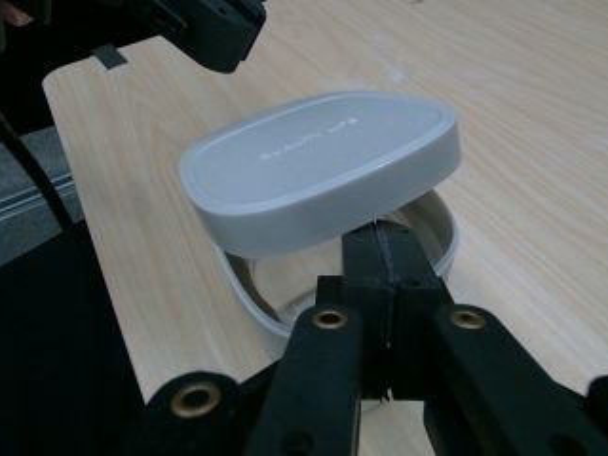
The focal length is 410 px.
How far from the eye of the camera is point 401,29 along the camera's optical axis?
0.409 m

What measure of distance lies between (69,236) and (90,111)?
11.8 cm

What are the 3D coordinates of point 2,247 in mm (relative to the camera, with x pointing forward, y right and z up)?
(1122, -768, -51)

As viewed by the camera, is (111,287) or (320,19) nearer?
(111,287)

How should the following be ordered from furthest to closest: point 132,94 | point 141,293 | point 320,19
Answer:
point 320,19 → point 132,94 → point 141,293

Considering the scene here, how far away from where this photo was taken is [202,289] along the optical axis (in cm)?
24.6

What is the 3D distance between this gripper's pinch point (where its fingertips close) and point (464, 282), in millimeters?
140

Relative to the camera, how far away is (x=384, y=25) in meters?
0.417

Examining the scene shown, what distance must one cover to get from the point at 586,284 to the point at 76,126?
15.46 inches

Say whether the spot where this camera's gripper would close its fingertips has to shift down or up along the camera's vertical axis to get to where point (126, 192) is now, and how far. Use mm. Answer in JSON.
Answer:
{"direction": "up", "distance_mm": 31}

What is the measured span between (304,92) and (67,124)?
202mm

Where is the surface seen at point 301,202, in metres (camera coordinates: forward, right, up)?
(0.087, 0.000, 0.005)

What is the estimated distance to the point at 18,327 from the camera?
0.289 meters

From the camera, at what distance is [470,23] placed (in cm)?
40.3

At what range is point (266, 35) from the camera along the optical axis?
0.426 meters

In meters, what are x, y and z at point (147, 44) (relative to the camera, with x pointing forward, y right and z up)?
(0.437, -0.160, 0.189)

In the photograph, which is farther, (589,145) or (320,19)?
(320,19)

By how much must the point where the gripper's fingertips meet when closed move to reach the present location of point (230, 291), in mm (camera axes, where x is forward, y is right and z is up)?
(132, -60, -30)

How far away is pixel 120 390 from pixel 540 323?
23.8cm

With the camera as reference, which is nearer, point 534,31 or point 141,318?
point 141,318

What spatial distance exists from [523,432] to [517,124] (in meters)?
0.312

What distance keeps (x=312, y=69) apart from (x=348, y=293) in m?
0.341

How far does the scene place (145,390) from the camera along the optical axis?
215 millimetres

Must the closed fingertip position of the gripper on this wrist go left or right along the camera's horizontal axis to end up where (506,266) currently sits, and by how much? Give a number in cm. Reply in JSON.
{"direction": "right", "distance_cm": 9.9}

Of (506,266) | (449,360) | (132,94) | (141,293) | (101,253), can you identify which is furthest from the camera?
(132,94)

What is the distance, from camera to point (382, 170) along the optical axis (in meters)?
0.089

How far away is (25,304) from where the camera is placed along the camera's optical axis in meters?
0.298
